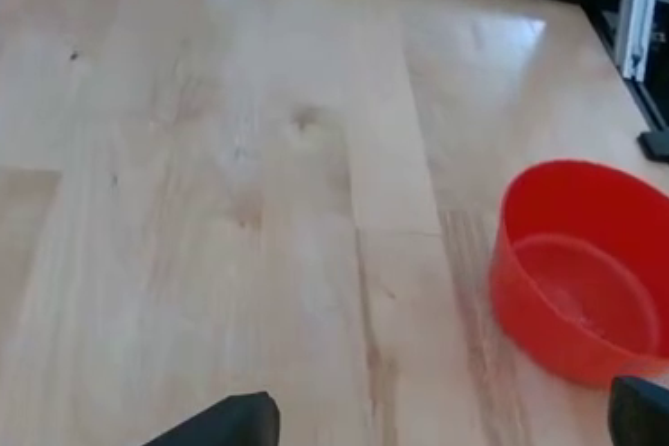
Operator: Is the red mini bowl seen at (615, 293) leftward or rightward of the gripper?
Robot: The answer is right.
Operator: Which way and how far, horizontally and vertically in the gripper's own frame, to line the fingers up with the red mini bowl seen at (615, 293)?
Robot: Go 0.112 m to the right and 0.049 m down.
